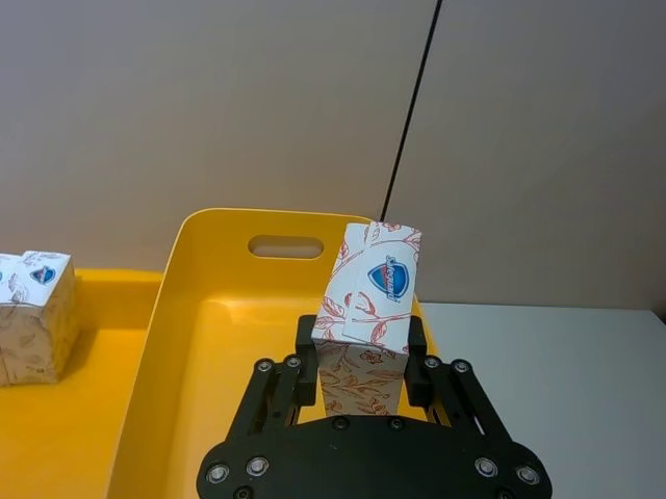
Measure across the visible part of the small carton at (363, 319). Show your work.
Physical size ≈ 3.4 cm
Edge pixels: (318, 315), (408, 324)
Size in pixels = √((408 − 318)² + (324 − 315)²) = 90 px
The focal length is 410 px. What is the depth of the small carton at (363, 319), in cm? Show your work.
Distance = focal length × physical size ÷ size in pixels = 410 × 3.4 ÷ 90 = 15.5 cm
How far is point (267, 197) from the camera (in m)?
0.402
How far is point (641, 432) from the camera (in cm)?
42.2
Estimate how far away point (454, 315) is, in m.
0.509
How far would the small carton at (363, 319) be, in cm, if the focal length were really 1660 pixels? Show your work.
Distance = focal length × physical size ÷ size in pixels = 1660 × 3.4 ÷ 90 = 62.7 cm
